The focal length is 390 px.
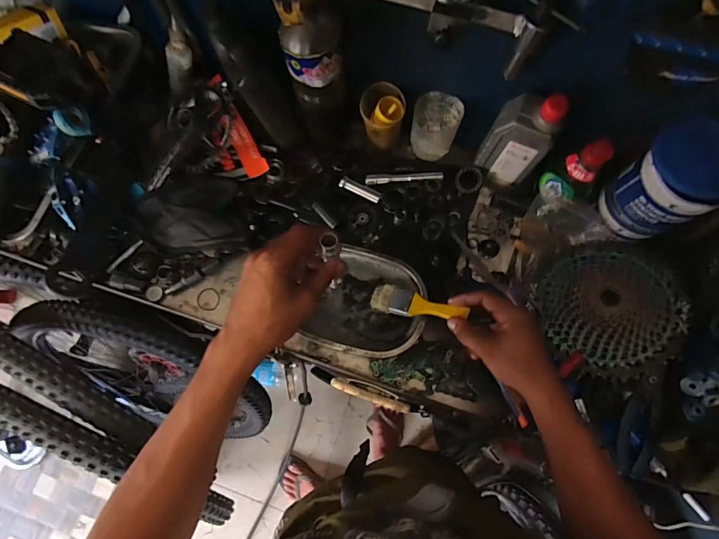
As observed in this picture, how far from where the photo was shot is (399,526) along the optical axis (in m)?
0.352

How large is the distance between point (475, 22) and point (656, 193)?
292mm

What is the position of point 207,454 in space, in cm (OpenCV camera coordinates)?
(-13.5, 16.4, 33.5)

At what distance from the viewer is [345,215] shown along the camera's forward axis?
0.631 m

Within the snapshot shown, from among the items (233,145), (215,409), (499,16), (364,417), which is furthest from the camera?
(364,417)

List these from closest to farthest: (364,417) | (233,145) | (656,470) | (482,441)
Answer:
(656,470), (233,145), (482,441), (364,417)

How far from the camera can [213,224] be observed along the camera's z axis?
0.595 meters

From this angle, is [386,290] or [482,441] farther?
[482,441]

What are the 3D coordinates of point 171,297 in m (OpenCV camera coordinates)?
(-0.299, 0.045, 0.604)

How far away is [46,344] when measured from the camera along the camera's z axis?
980 mm

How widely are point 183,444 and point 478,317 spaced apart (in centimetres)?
35.8

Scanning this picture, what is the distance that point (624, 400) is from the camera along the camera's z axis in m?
0.527

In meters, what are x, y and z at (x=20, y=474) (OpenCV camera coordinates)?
(-1.169, 0.706, 1.280)

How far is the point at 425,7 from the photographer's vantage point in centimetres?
45.0

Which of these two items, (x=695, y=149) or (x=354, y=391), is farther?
(x=354, y=391)

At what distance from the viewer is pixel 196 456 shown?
32.3 centimetres

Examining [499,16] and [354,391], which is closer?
[499,16]

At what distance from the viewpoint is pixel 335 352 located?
0.584 meters

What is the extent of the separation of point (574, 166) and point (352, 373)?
423mm

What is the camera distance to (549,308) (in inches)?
22.72

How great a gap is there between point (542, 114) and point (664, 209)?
18.7 cm

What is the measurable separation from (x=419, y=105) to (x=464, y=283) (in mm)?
284

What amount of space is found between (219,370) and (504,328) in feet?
1.023
